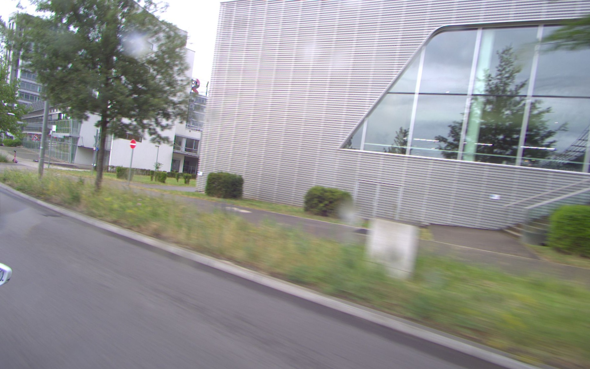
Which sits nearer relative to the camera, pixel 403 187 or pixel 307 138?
pixel 403 187

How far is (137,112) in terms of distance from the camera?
10.4 metres

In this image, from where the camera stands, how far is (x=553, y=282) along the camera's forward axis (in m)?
5.16

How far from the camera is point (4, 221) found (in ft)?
22.7

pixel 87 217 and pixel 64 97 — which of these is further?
pixel 64 97

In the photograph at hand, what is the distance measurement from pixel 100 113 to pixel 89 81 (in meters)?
1.01

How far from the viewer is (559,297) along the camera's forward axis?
16.2ft

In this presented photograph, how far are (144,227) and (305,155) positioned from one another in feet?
40.3

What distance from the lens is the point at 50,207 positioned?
9.47 metres

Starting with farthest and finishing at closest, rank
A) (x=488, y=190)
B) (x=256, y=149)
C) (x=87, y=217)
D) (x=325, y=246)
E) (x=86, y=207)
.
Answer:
1. (x=256, y=149)
2. (x=488, y=190)
3. (x=86, y=207)
4. (x=87, y=217)
5. (x=325, y=246)

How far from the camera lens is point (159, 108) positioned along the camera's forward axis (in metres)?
9.55

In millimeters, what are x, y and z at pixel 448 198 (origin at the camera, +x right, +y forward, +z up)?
(7706, 15379, -261)

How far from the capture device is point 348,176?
17461 millimetres

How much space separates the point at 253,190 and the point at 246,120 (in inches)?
180

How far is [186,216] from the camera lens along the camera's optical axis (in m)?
7.56

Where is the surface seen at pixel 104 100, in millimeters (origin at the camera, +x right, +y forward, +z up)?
(-6333, 10024, 2936)

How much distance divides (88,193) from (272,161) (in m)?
11.0

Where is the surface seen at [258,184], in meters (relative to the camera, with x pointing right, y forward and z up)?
(-2.48, 19.77, 0.53)

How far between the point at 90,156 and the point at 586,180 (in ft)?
189

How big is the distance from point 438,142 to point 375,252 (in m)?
25.3

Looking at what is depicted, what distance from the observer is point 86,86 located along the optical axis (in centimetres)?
968

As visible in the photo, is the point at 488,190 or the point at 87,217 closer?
the point at 87,217

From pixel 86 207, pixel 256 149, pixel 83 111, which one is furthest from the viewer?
pixel 256 149
